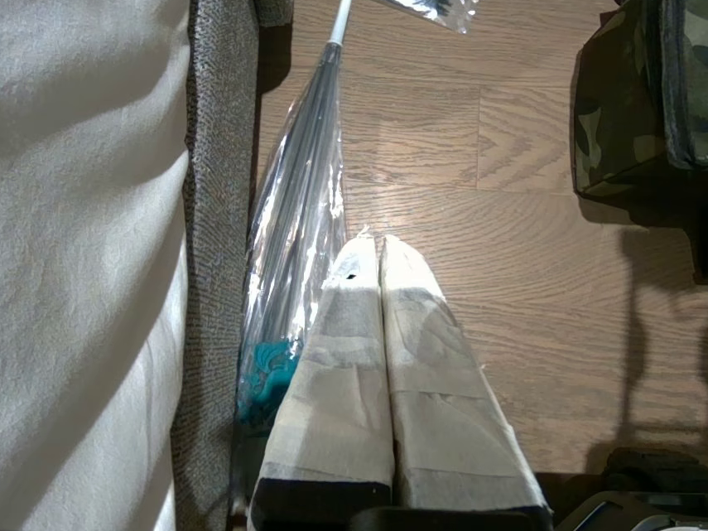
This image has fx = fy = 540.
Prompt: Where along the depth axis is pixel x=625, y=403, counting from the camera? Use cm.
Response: 63.4 cm

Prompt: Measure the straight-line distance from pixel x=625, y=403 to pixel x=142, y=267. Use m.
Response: 0.598 m

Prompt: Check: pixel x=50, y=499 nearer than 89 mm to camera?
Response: no

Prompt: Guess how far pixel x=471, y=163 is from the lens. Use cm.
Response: 65.9 cm

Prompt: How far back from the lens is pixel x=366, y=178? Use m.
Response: 0.651 m

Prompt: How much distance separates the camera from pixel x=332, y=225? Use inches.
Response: 24.6 in

